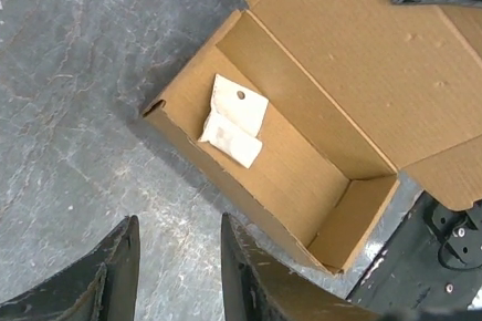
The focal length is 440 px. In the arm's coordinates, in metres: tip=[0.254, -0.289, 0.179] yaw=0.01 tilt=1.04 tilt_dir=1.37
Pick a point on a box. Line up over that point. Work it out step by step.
Box: pixel (380, 90)
Spot straight below the gripper: (103, 230)
Gap right in the picture ≈ 0.178 m
Gap up in the picture ≈ 0.095 m
Picture right, in the arm's axes = (cos(yaw), sin(yaw)) = (cos(0.01), sin(0.01)) = (1.000, 0.010)
Picture up, in the arm's axes = (-sin(yaw), cos(yaw)) = (-0.010, 1.000)
Move = gap right * picture right + gap up * picture up = 0.178 * (1.000, 0.010) + 0.095 * (-0.010, 1.000) = (0.177, 0.097) m
New position = tip + move = (0.254, -0.289) + (0.177, 0.097) = (0.431, -0.192) m
Distance to move = sqrt(0.177^2 + 0.097^2) = 0.202 m
Lined up before moving (within 0.02 m)? 0.202 >= 0.02, so no
